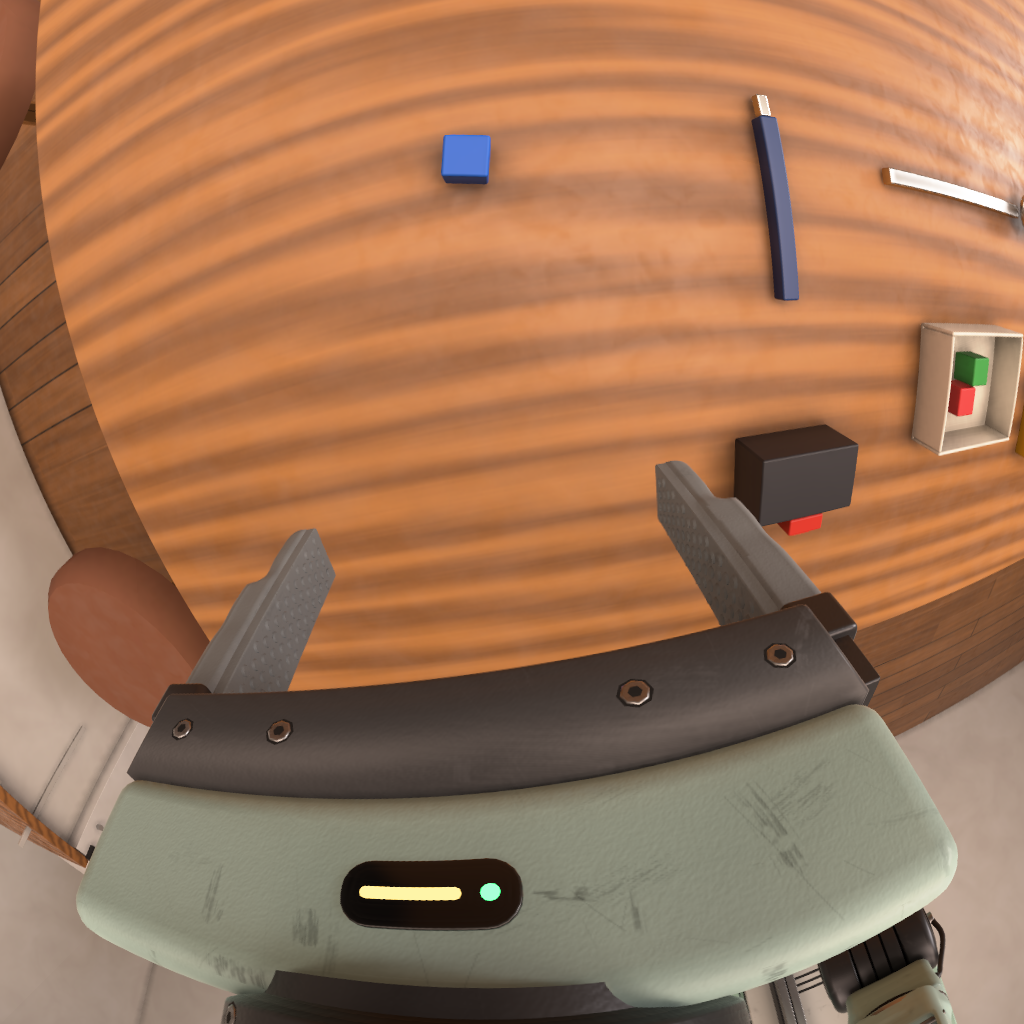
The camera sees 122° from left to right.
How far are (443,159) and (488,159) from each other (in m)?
0.028

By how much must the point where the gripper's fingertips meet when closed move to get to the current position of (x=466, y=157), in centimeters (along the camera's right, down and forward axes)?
(-2.0, -22.7, 9.2)

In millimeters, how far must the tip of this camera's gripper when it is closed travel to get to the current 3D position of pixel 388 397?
232

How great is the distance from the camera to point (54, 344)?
942 millimetres

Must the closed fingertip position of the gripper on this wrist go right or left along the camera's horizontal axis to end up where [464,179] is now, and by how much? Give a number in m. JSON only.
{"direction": "left", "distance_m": 0.022}

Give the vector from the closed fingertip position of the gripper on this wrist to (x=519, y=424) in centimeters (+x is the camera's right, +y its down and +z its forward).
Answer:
(1.4, -7.1, 21.2)

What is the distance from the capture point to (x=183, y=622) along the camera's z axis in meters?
0.601

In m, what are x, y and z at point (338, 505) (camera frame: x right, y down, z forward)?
(-0.147, -0.006, 0.390)

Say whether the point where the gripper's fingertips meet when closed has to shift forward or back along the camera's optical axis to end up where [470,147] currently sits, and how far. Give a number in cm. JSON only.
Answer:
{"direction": "forward", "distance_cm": 8.9}

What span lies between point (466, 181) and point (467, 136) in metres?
0.034

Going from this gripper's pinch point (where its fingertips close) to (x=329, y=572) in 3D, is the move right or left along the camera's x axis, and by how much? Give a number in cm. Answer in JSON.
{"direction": "left", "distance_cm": 5.3}

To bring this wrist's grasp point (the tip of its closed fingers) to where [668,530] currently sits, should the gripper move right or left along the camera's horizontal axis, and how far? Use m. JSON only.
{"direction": "right", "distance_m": 0.056}

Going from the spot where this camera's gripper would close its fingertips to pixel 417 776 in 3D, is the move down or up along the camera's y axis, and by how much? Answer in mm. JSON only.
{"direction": "down", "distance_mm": 28}

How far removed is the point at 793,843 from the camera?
1.31 inches

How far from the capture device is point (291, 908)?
3.5 centimetres

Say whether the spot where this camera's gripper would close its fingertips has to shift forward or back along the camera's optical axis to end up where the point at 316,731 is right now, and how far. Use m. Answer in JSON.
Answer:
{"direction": "back", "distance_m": 0.093}

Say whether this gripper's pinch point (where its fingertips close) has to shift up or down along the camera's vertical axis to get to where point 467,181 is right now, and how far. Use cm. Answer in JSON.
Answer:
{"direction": "up", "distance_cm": 22.4}

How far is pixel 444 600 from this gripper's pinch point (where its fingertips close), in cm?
30.5

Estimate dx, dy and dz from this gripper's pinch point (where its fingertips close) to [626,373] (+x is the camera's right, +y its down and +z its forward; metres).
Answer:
(0.095, -0.109, 0.195)

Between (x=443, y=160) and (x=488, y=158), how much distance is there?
28 millimetres
